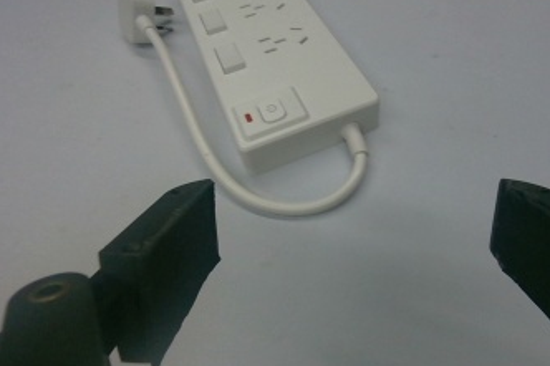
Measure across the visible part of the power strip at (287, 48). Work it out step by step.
Physical size: about 8.3 cm
Edge pixels: (212, 78), (329, 32)
Apparent size = sqrt((329 - 212)^2 + (78 - 32)^2) = 126 px
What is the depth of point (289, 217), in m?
0.196
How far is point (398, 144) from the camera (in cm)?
22.0
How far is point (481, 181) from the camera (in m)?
0.203
